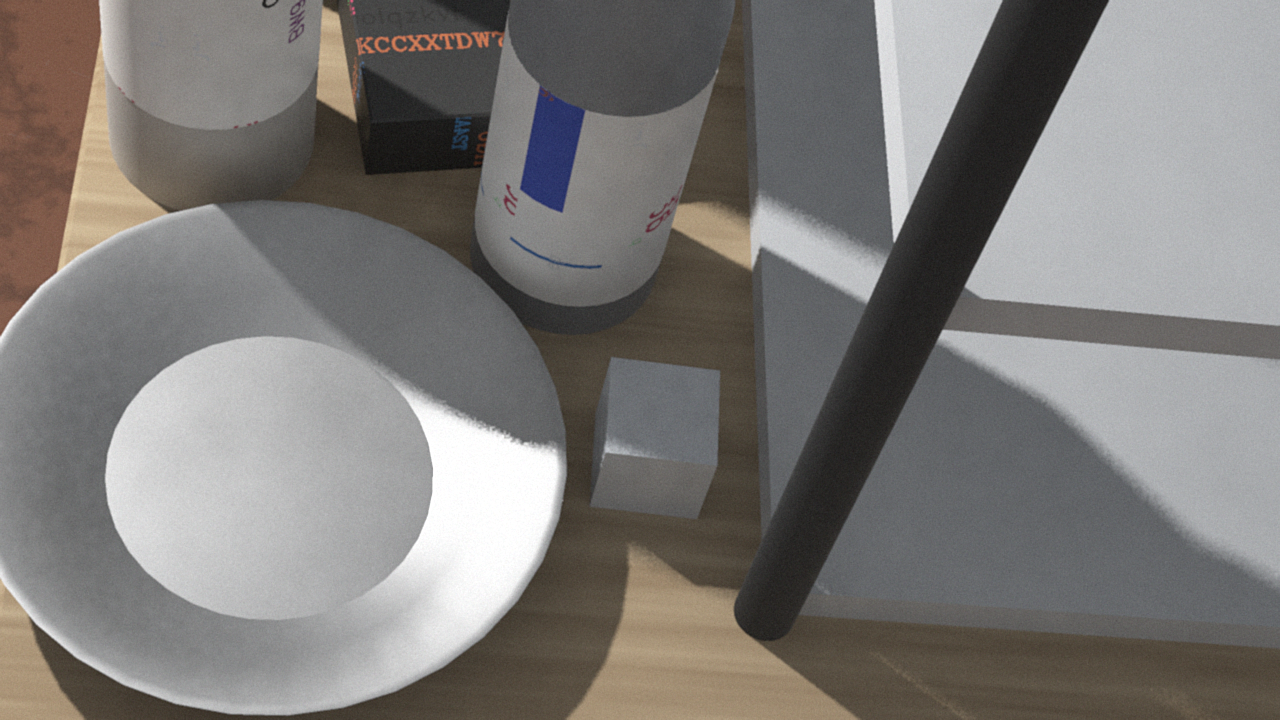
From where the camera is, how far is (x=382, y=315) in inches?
24.28

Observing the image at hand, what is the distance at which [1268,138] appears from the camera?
0.508 meters

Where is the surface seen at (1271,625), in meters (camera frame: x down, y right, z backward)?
(0.073, 0.174, -0.606)

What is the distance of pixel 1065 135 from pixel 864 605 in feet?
0.510

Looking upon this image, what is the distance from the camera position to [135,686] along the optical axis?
0.535m

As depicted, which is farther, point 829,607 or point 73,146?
point 73,146

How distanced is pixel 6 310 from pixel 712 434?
0.843 metres

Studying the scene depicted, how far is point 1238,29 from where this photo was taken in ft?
1.725

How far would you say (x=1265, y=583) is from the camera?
2.012 feet

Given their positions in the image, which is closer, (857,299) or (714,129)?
(857,299)

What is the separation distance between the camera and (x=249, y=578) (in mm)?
574

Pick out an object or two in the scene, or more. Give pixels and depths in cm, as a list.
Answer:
- plate [272,457]: 59.4 cm

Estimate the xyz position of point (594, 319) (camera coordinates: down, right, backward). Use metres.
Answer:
(-0.012, -0.013, -0.631)

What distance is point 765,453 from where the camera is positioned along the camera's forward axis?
615 mm

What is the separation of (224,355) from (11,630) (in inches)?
3.80

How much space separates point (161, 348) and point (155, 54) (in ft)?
0.265

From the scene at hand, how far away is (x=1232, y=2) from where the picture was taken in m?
0.530

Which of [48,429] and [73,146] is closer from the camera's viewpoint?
[48,429]
